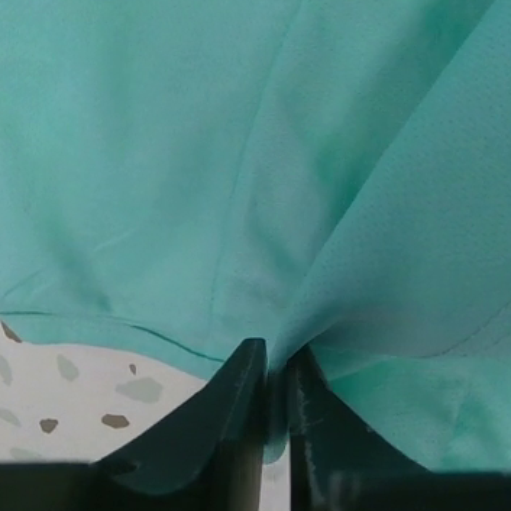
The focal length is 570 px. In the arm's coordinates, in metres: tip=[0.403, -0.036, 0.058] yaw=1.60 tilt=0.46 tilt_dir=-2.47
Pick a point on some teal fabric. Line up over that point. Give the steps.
Teal fabric: at (440, 145)
Where the gripper would land: (312, 287)
Error right in the picture ≈ 0.036 m
Error up in the picture ≈ 0.054 m
Picture right, in the arm's axes = (cos(yaw), sin(yaw)) = (cos(1.60), sin(1.60)) = (-0.029, 1.000)
Picture up, in the arm's axes = (-sin(yaw), cos(yaw)) = (-1.000, -0.029)
Move = error right × picture right + error up × picture up = 0.036 × (-0.029, 1.000) + 0.054 × (-1.000, -0.029) = (-0.055, 0.034) m
Goal = tip + move = (0.403, -0.036) + (-0.055, 0.034) = (0.348, -0.002) m
Length of the move = √((-0.055)² + 0.034²) = 0.065 m
Already lined up (within 0.02 m)? 0.065 ≥ 0.02, so no
